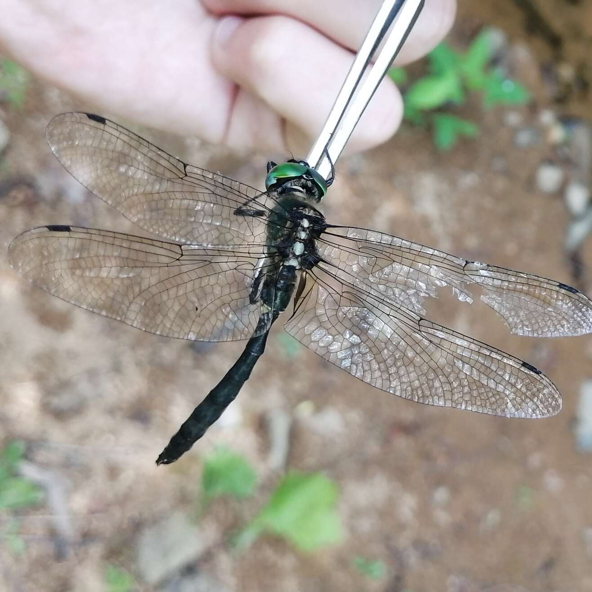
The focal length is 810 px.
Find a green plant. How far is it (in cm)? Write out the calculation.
Location: (457, 85)
Edges: (405, 115), (499, 67)
Apparent size = √((499 - 405)² + (115 - 67)²) = 106 px
Actual size ≈ 8.4 cm
Depth = focal length · actual size / apparent size = 810 · 8.4 / 106 = 64.2 cm
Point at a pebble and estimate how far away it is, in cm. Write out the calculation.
Location: (169, 547)
Edges: (138, 571), (196, 527)
Apparent size = √((196 - 138)² + (571 - 527)²) = 73 px
Actual size ≈ 4.5 cm
Depth = focal length · actual size / apparent size = 810 · 4.5 / 73 = 49.9 cm
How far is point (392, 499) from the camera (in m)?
0.580
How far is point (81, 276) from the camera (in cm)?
35.6
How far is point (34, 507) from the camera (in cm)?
46.6
